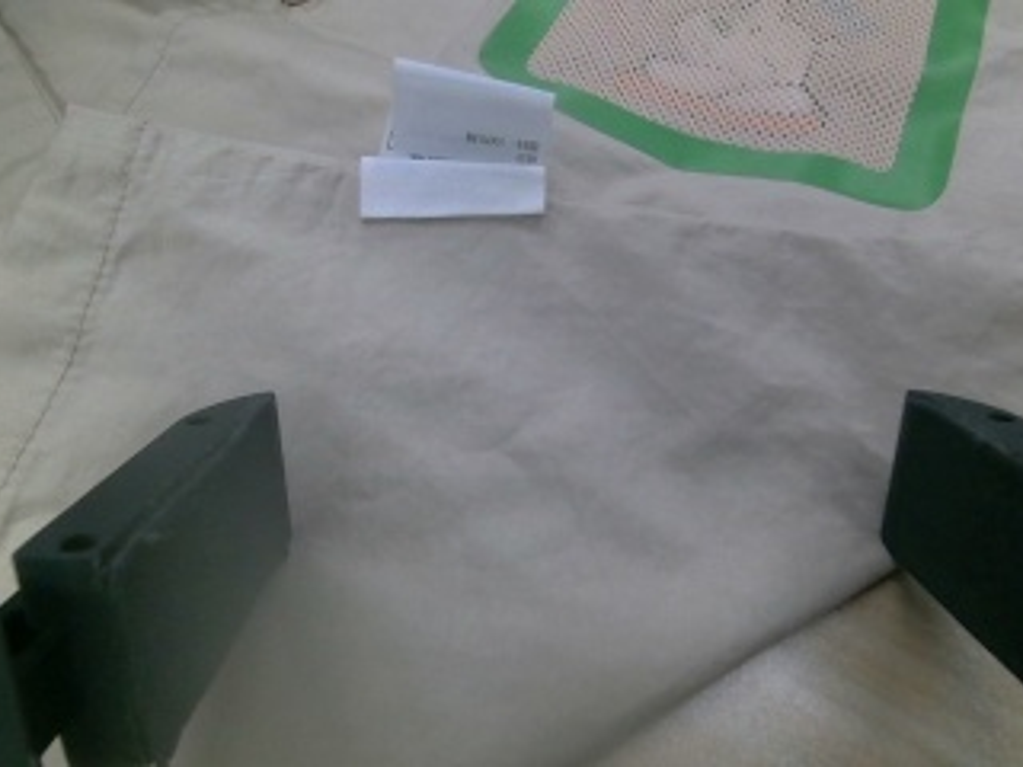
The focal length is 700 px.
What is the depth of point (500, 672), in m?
0.088
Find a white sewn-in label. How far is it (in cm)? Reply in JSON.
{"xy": [471, 119], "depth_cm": 11.4}
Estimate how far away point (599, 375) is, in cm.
10.7
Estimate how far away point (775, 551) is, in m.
0.095
